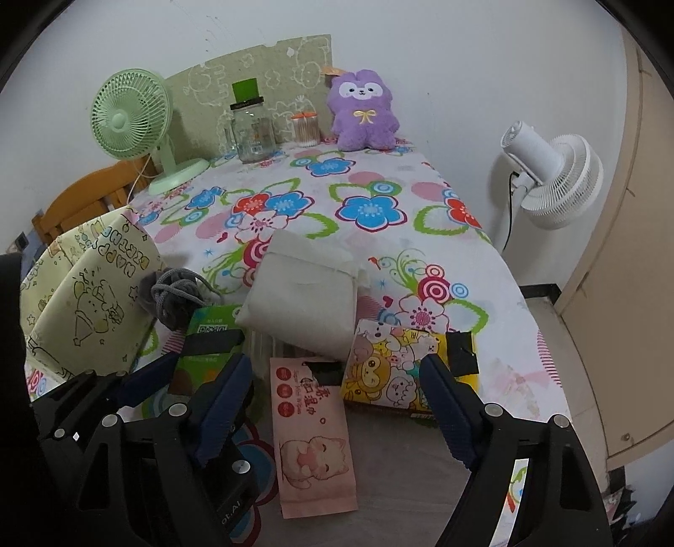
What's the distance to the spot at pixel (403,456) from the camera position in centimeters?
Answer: About 11.8 centimeters.
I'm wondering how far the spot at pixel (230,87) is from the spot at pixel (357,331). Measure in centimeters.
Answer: About 67.1 centimeters.
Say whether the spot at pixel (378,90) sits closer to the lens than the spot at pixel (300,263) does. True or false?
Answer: False.
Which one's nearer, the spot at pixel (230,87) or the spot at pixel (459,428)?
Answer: The spot at pixel (459,428).
